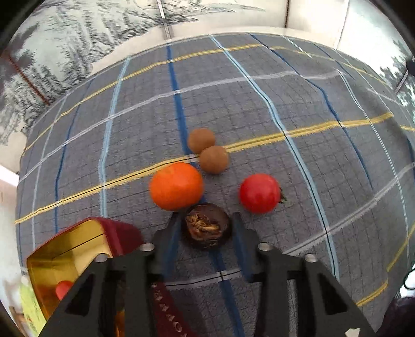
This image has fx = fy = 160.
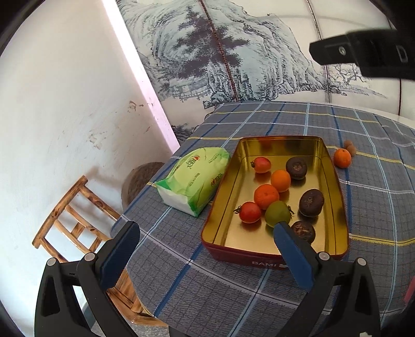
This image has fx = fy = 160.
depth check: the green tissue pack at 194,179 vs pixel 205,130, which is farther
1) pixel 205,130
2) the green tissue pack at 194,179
1
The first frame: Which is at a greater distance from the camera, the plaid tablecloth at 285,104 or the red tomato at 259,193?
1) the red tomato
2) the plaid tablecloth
2
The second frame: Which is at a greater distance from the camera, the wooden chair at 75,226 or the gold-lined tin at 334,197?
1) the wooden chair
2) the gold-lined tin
1
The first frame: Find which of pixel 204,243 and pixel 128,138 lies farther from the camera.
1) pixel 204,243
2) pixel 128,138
2
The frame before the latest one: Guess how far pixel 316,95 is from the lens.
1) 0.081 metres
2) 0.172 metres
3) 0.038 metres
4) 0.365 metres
2
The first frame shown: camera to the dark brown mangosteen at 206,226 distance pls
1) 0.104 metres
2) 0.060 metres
1
